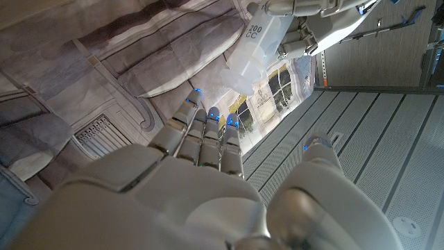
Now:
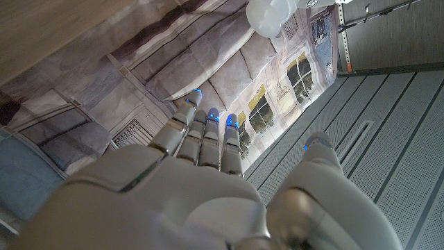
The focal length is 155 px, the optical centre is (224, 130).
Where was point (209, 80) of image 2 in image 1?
[189, 81]
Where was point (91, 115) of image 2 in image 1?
[48, 106]
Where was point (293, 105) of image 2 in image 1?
[272, 113]
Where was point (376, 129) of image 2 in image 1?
[344, 141]
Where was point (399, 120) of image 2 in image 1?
[364, 134]
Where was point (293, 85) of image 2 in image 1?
[273, 93]
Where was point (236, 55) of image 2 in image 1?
[219, 59]
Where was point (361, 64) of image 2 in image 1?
[335, 81]
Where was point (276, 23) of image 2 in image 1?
moved
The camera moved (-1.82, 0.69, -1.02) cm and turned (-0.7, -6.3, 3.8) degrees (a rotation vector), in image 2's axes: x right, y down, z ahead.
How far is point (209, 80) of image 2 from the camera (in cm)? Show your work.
In image 1: (189, 81)
Lens distortion: small
Corrected for the turn = (189, 81) rotated by (0.7, 6.3, -3.8) degrees = (203, 82)
Shift in x = 203 - 209 = -6 px, too small to triangulate
Depth ≈ 58.9 cm
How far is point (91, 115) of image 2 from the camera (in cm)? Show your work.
In image 1: (48, 106)
Lens distortion: small
Corrected for the turn = (48, 106) rotated by (0.7, 6.3, -3.8) degrees = (82, 117)
Shift in x = 82 - 91 = -9 px, too small to triangulate
Depth ≈ 50.7 cm
